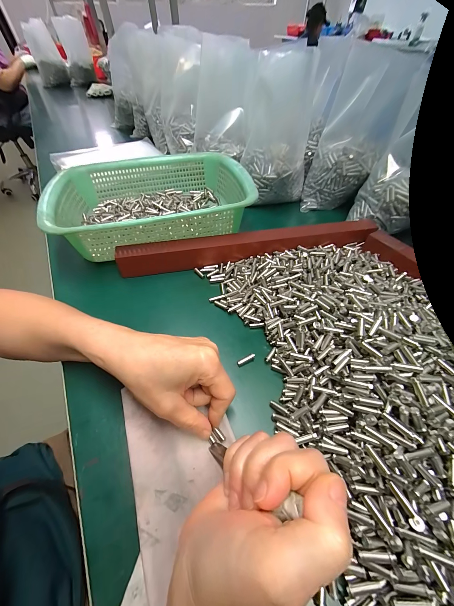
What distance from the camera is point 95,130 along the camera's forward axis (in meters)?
1.195

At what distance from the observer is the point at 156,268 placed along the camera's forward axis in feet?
1.082

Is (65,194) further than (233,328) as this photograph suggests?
Yes

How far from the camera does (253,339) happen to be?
271mm

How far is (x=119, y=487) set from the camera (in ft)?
0.590

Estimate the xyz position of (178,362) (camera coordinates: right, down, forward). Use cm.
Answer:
(-3.7, 4.6, 17.3)

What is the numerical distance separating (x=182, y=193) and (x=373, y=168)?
1.161ft

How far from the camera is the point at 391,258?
1.071 ft

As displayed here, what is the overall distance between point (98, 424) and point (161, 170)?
0.432 meters

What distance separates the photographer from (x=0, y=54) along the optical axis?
4.896 ft

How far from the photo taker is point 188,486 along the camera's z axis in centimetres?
17.7

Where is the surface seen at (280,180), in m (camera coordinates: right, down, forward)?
(0.096, -0.221, 0.408)

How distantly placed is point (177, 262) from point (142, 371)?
195mm

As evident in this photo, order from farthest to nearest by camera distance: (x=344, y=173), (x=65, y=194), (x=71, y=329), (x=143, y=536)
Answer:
(x=344, y=173)
(x=65, y=194)
(x=71, y=329)
(x=143, y=536)

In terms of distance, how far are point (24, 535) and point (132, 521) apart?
167 mm

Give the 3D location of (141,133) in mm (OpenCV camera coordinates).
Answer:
(-272, -538, 719)

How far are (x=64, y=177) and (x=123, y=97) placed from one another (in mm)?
525

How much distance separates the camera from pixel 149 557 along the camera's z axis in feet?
0.508

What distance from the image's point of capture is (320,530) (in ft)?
0.297

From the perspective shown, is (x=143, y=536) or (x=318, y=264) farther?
(x=318, y=264)

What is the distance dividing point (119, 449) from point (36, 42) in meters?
1.776

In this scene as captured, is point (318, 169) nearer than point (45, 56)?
Yes

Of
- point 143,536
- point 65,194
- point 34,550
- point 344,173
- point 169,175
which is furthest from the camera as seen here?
point 169,175
